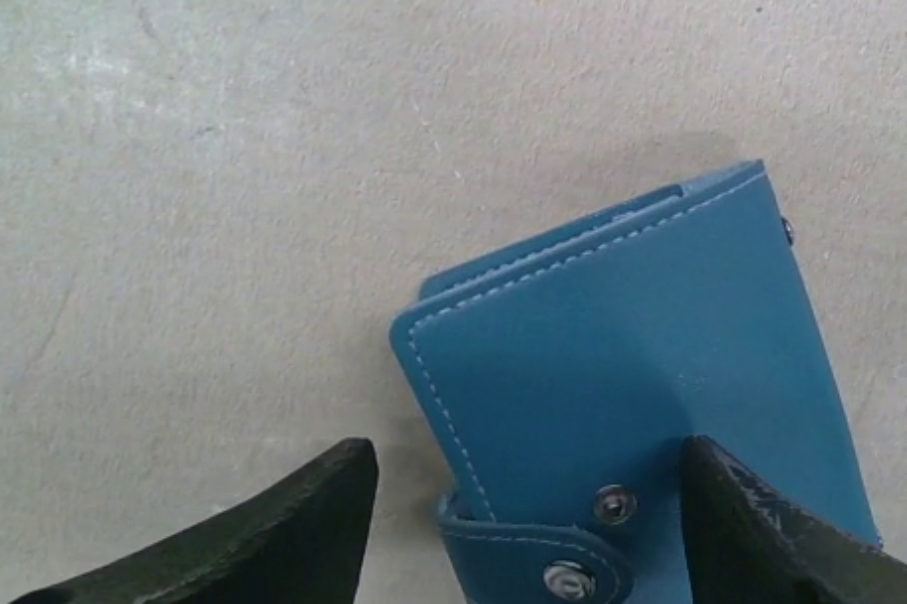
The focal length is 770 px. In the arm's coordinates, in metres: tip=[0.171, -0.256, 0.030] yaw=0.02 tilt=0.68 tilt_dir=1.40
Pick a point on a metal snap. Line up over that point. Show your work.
Metal snap: at (568, 581)
Where the gripper would land: (524, 458)
Gap right in the picture ~ 0.008 m
Gap up in the picture ~ -0.022 m
Picture right, in the arm's axes = (cos(yaw), sin(yaw)) = (cos(0.02), sin(0.02)) = (1.000, 0.020)
Picture up, in the arm's axes = (-sin(yaw), cos(yaw)) = (-0.020, 1.000)
Move = gap right * picture right + gap up * picture up = 0.008 * (1.000, 0.020) + (-0.022) * (-0.020, 1.000) = (0.008, -0.022) m
New position = tip + move = (0.171, -0.256) + (0.008, -0.022) = (0.179, -0.278) m
Length of the move = sqrt(0.008**2 + (-0.022)**2) = 0.023 m
Lined up to begin with (within 0.02 m)? 0.023 >= 0.02, so no
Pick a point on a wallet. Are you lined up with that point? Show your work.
Wallet: at (564, 356)
Where the gripper would land: (524, 458)
Gap right in the picture ~ 0.007 m
Gap up in the picture ~ 0.021 m
Picture right, in the arm's axes = (cos(yaw), sin(yaw)) = (cos(0.02), sin(0.02)) = (1.000, 0.020)
Picture up, in the arm's axes = (-sin(yaw), cos(yaw)) = (-0.020, 1.000)
Move = gap right * picture right + gap up * picture up = 0.007 * (1.000, 0.020) + 0.021 * (-0.020, 1.000) = (0.007, 0.021) m
New position = tip + move = (0.171, -0.256) + (0.007, 0.021) = (0.178, -0.235) m
Length of the move = sqrt(0.007**2 + 0.021**2) = 0.022 m
Lined up (within 0.02 m)? 0.022 >= 0.02, so no
